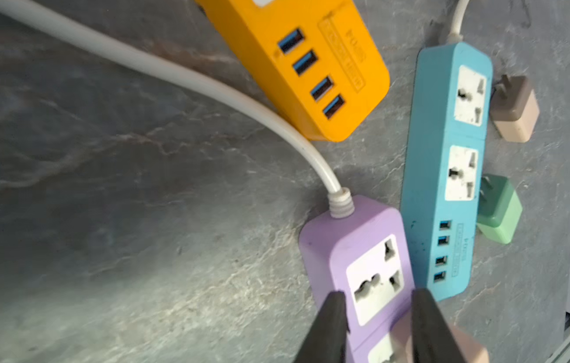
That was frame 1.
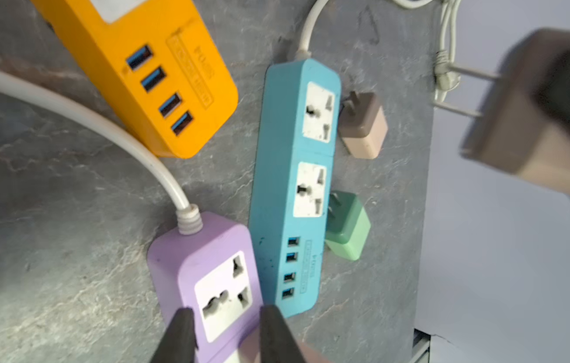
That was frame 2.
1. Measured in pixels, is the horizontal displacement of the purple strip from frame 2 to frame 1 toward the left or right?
right
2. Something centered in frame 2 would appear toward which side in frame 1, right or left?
right
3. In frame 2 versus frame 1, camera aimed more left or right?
right
